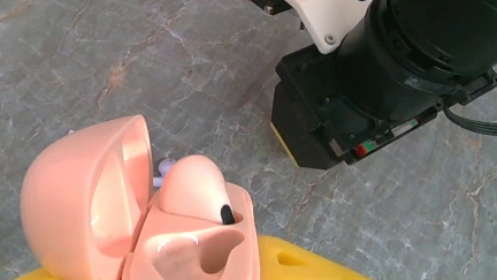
how wide would u say the seated earbud at [194, 184] is
Answer: 0.5 inches.
Tell me how far into the scene the seated earbud at [194, 184] sits, measured from the camera.
Answer: 3.2 inches.
Estimate the distance from the camera to the pink case at [191, 279].
Answer: 2.7 inches.
